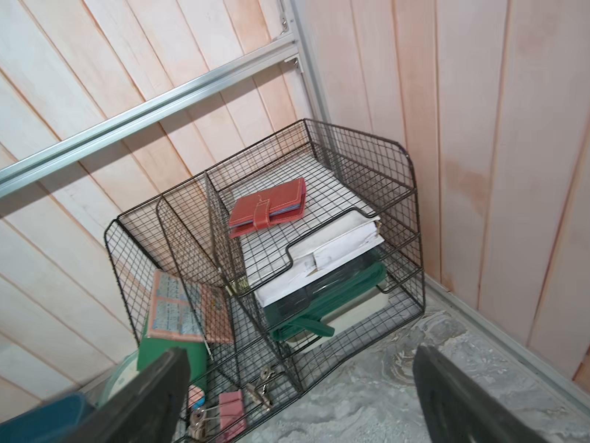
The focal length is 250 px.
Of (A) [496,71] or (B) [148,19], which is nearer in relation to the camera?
(A) [496,71]

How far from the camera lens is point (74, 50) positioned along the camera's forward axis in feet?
1.206

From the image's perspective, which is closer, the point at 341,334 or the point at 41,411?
the point at 341,334

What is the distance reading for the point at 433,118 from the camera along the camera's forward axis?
0.290 metres

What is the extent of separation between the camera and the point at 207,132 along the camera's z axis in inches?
18.65

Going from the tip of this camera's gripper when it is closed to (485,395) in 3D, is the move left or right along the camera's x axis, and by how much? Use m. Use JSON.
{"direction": "right", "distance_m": 0.048}

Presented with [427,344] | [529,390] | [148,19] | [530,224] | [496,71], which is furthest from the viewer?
[148,19]

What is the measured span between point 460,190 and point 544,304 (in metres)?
0.152

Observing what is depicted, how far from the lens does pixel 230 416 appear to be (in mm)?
364

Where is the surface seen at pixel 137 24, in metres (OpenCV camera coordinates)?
(-0.239, -0.279, 0.379)

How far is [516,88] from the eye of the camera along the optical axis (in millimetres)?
200

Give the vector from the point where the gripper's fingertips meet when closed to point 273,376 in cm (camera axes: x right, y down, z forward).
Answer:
(-3.9, 18.0, 30.3)

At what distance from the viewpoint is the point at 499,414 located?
0.194ft

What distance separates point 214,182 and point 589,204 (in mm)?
522

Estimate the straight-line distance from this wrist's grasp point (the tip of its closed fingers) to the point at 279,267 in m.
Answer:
0.206

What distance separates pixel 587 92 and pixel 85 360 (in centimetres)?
84.8

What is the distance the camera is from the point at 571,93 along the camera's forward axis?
172 millimetres

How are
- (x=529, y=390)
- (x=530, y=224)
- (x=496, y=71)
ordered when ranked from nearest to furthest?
(x=496, y=71)
(x=530, y=224)
(x=529, y=390)

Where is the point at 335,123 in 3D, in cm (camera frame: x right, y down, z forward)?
(7.9, -18.0, 48.2)

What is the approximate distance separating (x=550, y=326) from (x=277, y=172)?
0.460m

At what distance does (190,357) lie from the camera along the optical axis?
1.339ft

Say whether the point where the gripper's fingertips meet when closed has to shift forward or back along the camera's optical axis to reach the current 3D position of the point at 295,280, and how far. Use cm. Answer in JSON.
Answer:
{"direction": "forward", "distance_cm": 20.9}

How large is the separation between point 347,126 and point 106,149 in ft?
1.379

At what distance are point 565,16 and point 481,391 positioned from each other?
0.233 meters

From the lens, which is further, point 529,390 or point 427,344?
point 427,344

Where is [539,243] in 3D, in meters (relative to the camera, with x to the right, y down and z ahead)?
(0.258, 0.021, 0.252)

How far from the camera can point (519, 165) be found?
0.756ft
